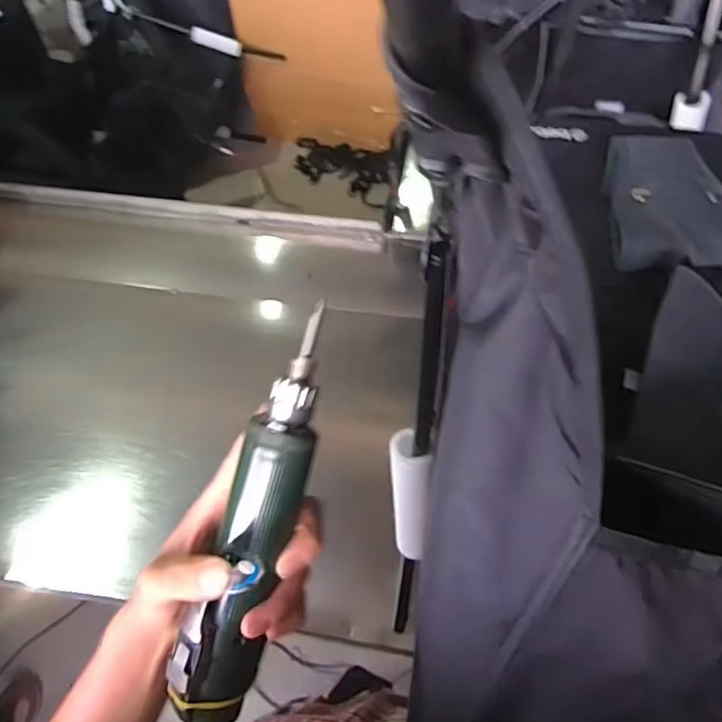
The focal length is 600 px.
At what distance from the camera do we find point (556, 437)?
26.2 cm

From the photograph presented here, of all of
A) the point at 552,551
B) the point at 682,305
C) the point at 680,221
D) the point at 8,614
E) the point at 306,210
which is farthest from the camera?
the point at 306,210

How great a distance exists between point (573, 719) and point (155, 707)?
9.87 inches

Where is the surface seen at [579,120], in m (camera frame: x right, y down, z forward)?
(0.338, -0.366, 0.948)

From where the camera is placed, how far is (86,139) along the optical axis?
6.318 feet

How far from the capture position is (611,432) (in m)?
0.43

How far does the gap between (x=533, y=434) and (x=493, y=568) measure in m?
0.07

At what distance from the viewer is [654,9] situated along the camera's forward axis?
4.036ft

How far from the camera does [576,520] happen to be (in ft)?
0.84

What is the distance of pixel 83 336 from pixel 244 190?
1162 mm

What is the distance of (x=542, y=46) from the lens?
97.8cm

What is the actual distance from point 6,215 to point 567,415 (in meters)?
1.30

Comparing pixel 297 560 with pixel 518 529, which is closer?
pixel 518 529

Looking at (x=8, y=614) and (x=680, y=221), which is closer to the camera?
(x=680, y=221)

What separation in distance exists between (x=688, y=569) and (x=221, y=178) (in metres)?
2.20

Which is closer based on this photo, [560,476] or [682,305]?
[560,476]

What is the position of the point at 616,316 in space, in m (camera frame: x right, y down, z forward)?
(0.233, -0.038, 0.545)

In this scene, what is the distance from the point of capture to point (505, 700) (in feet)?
0.86

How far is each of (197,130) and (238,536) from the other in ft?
6.91

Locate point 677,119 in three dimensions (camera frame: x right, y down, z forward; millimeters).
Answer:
(496, -374, 962)

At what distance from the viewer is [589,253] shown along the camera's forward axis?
58.7cm

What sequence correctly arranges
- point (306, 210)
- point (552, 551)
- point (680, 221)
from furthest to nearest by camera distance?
point (306, 210) > point (680, 221) > point (552, 551)

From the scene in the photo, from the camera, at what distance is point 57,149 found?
6.029 ft
